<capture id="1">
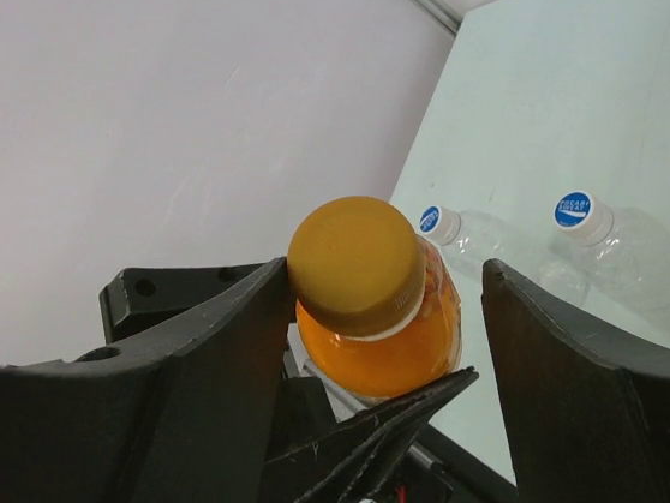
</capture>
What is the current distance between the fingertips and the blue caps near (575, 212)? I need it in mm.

188

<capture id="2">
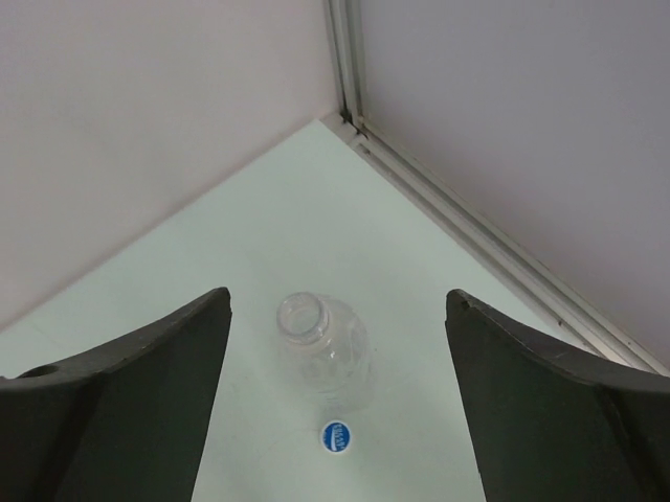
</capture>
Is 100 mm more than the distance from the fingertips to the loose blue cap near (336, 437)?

Nope

